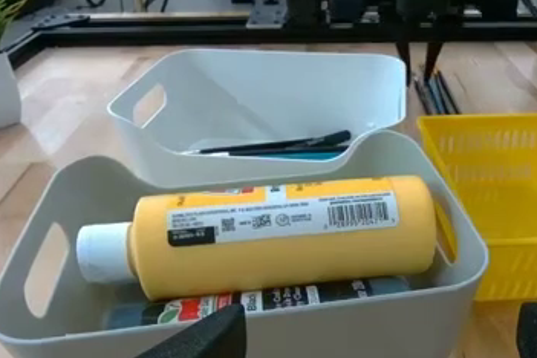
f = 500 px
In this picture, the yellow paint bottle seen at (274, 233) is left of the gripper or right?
Left, judging by the image.
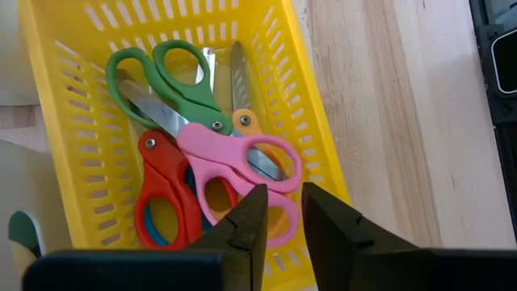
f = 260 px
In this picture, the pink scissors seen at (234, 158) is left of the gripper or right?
Left, judging by the image.
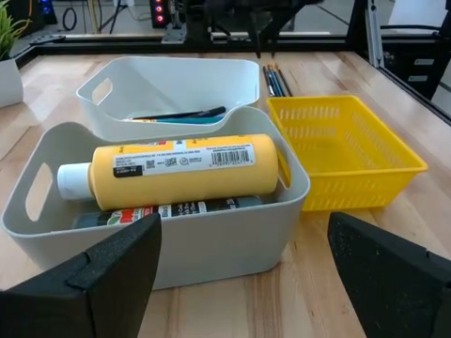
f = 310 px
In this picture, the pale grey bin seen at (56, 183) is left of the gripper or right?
Left, judging by the image.
